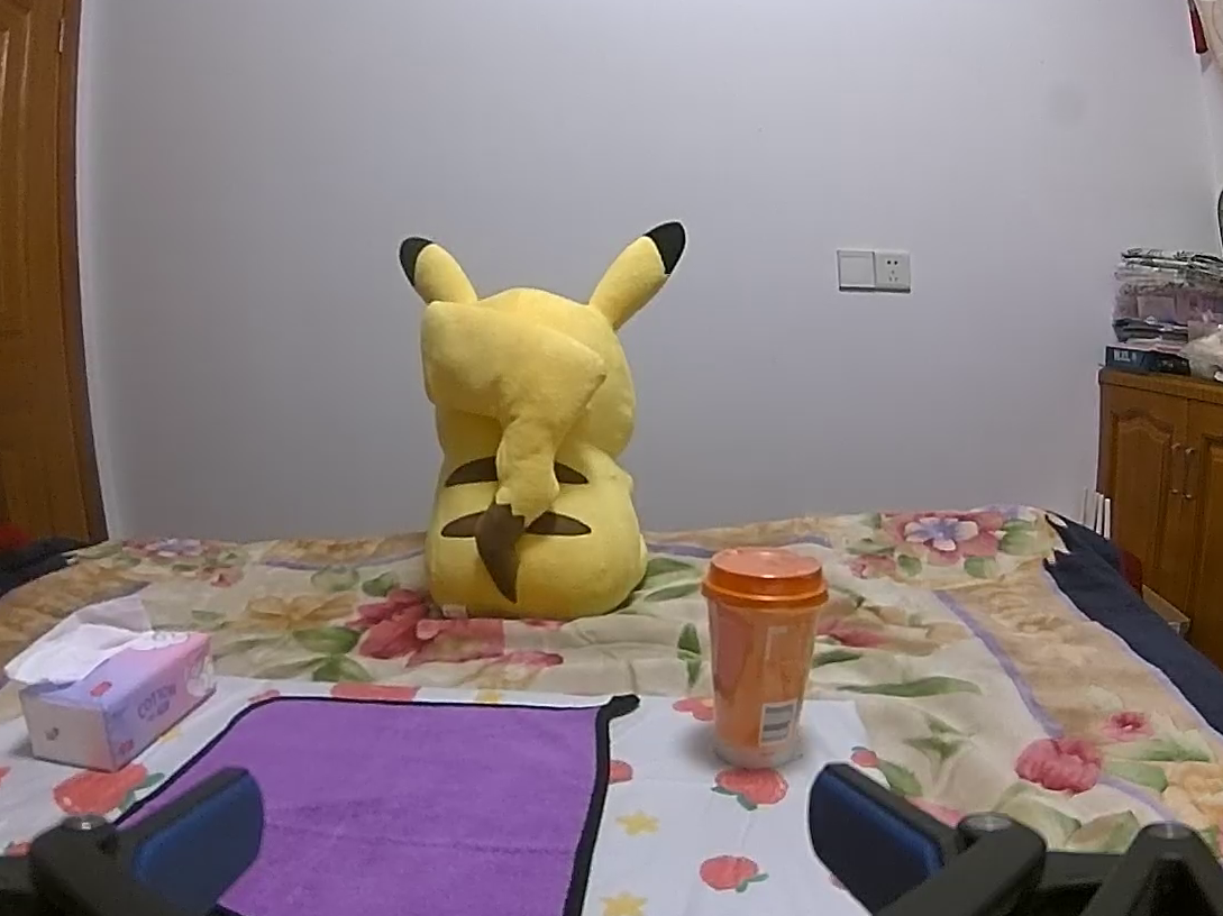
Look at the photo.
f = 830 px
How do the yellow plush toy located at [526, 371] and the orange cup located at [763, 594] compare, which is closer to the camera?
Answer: The orange cup
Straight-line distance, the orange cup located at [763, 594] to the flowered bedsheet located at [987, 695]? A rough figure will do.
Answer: Approx. 289 mm
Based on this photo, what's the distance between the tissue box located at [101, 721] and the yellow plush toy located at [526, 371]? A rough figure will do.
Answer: Approx. 510 mm
